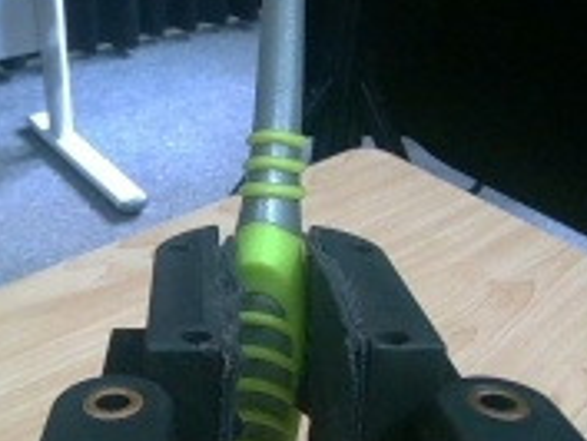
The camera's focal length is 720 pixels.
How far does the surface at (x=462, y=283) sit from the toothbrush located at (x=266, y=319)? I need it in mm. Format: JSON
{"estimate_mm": 383}
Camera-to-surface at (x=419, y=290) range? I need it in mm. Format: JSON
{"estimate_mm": 454}
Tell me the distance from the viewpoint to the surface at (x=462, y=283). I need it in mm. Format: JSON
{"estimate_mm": 466}
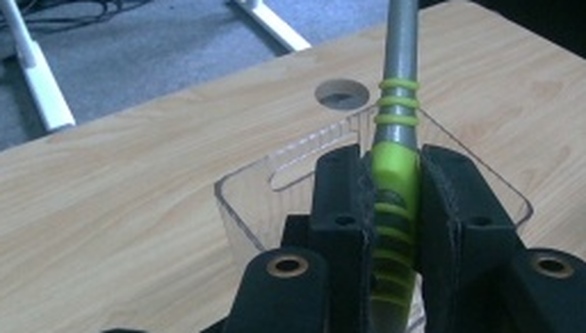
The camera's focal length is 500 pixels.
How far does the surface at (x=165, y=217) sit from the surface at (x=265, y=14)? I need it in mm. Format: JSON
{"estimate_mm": 1491}
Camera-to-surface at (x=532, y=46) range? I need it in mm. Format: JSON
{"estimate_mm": 509}
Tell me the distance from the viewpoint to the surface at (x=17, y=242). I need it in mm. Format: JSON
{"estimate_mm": 339}
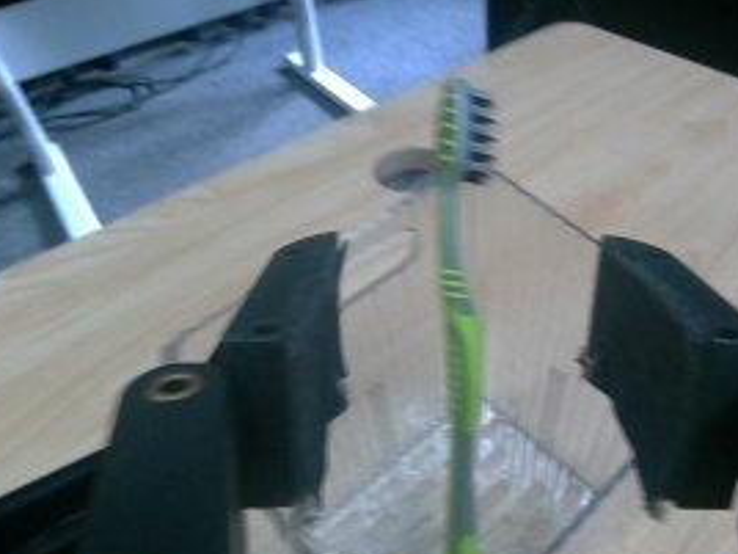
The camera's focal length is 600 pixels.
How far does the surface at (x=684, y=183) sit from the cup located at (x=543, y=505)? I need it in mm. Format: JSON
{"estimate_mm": 227}
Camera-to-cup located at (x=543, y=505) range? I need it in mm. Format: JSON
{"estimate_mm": 221}
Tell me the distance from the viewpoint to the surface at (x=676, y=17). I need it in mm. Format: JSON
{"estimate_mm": 1035}
